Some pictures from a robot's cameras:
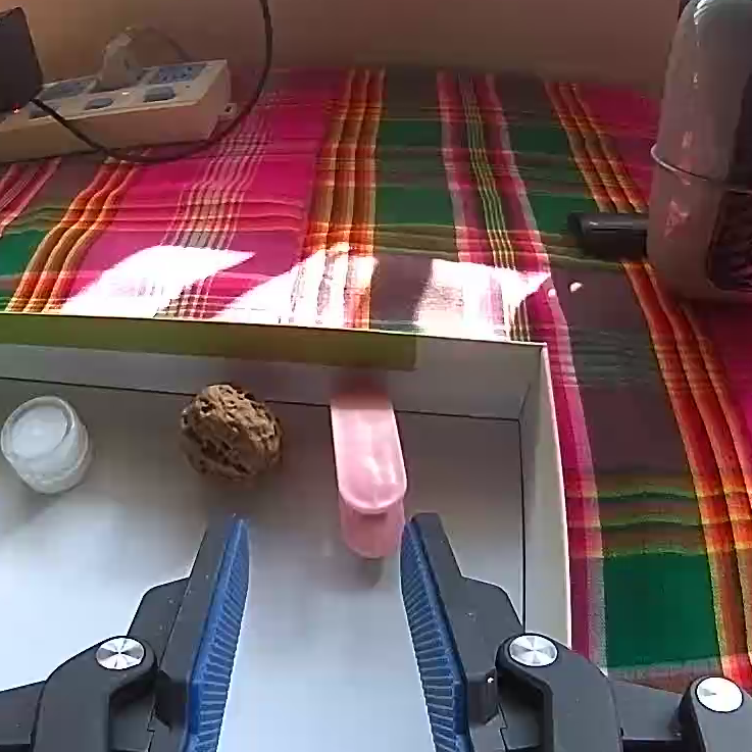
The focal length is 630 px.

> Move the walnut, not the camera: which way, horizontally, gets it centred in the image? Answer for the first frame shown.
right
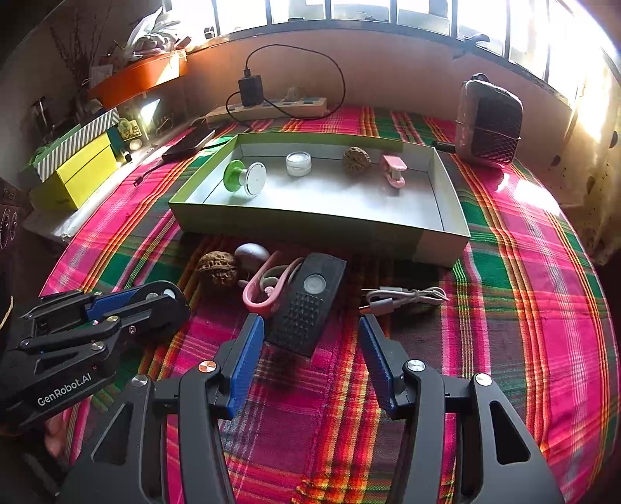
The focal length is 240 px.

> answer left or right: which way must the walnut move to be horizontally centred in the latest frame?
right
